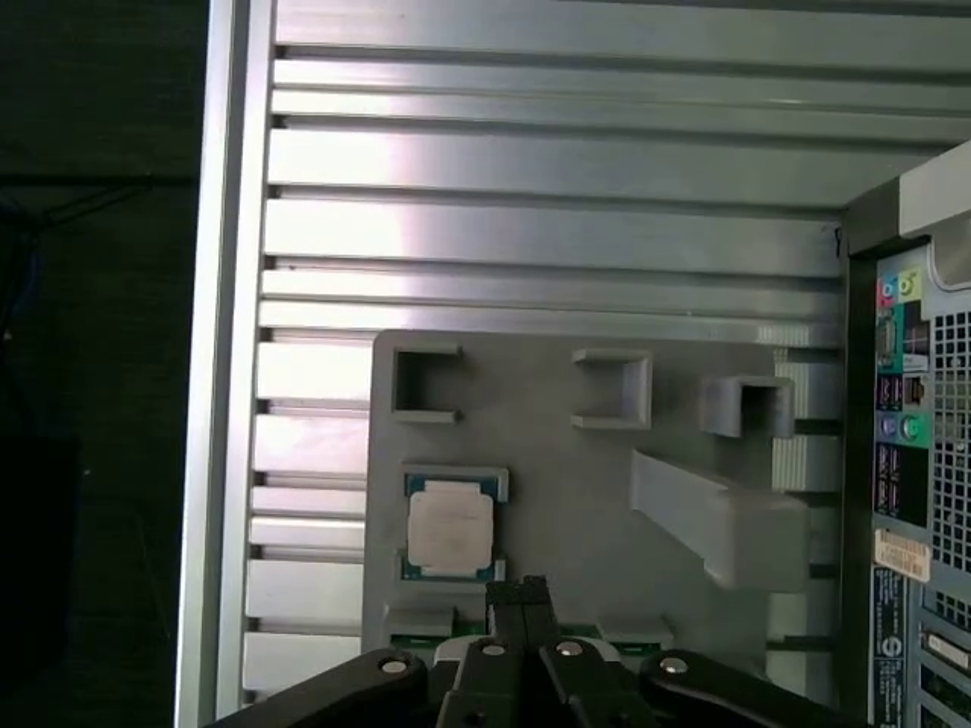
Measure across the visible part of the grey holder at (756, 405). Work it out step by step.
Real size: about 4.7 cm
Edges: (700, 406), (794, 406)
Size in the image = 794 - 700 = 94 px
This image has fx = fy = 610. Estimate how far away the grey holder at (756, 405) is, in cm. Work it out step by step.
Depth = focal length * real size / size in the image = 610 * 4.7 / 94 = 30.5 cm
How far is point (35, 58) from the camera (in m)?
1.205
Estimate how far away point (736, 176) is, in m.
0.334
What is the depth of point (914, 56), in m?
0.336
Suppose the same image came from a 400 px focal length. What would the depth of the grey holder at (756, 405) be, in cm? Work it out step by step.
Depth = focal length * real size / size in the image = 400 * 4.7 / 94 = 20.0 cm
